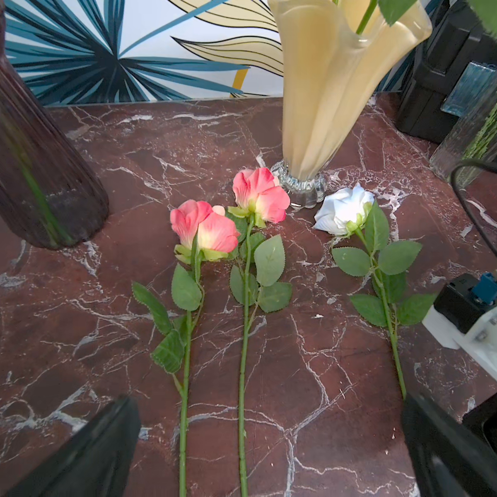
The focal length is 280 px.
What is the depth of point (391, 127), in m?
0.548
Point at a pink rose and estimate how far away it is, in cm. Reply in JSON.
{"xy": [263, 199], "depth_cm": 35.8}
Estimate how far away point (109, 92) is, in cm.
48.6
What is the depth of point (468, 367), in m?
0.327
